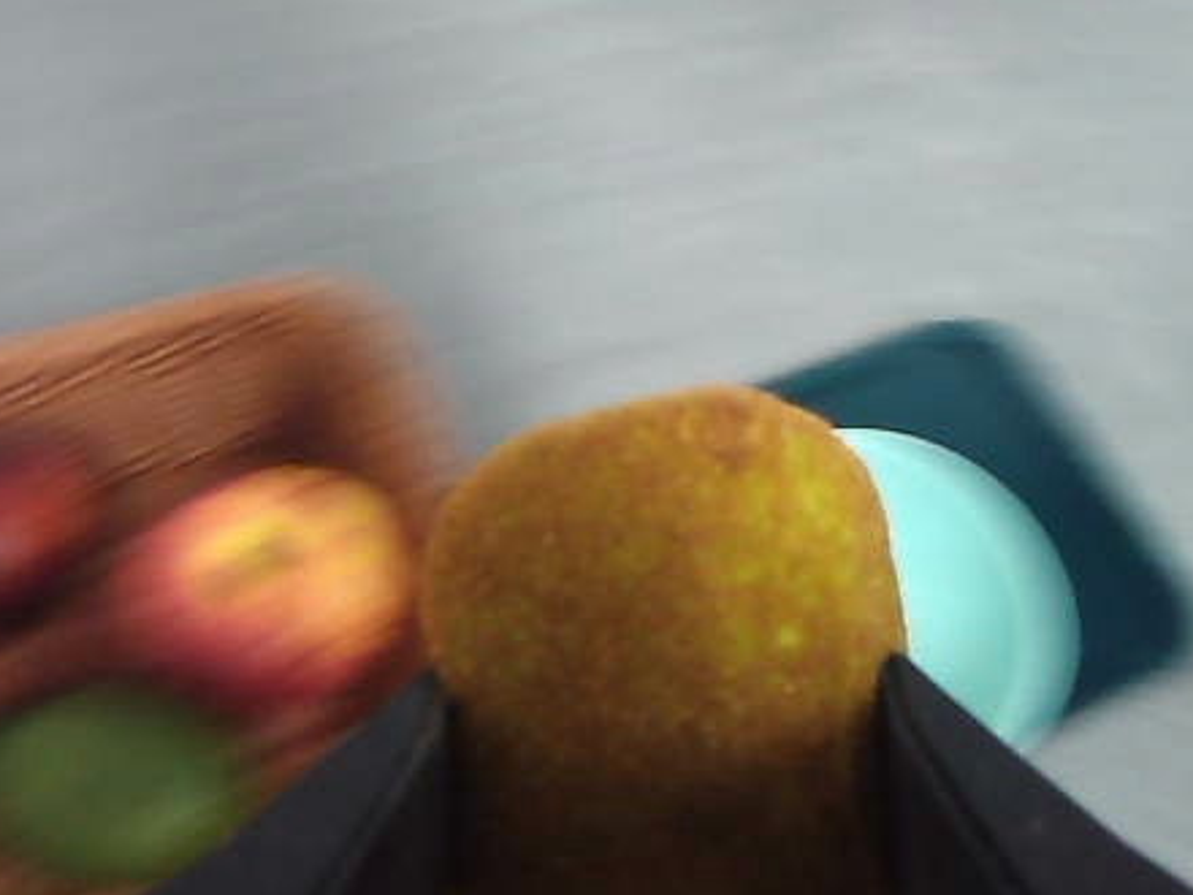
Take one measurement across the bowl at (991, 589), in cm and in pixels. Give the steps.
Actual size ≈ 12.2 cm
Edges: (932, 442), (1030, 746)
Size in the image = √((1030 − 932)² + (746 − 442)²) = 319 px
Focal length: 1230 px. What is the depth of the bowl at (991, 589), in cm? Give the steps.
Depth = focal length × actual size ÷ size in the image = 1230 × 12.2 ÷ 319 = 47.0 cm
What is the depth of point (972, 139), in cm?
59.1
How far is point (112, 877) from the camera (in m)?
0.33
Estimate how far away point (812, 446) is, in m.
0.12
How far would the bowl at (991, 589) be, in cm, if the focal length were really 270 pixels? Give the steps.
Depth = focal length × actual size ÷ size in the image = 270 × 12.2 ÷ 319 = 10.3 cm
